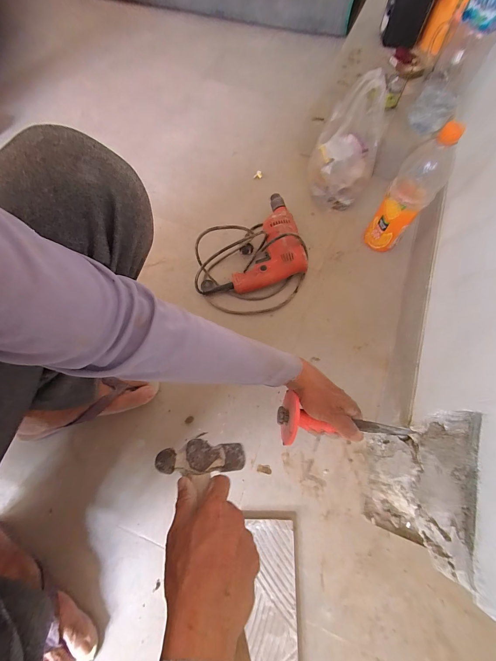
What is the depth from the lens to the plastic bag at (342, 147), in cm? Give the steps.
Edges: (376, 68), (329, 208)
Physical size across the view: about 34.9 cm
Size in pixels = sqrt((376 - 329)^2 + (208 - 68)^2) = 148 px
Focal length: about 270 px
Distance = focal length * physical size / size in pixels = 270 * 34.9 / 148 = 63.7 cm
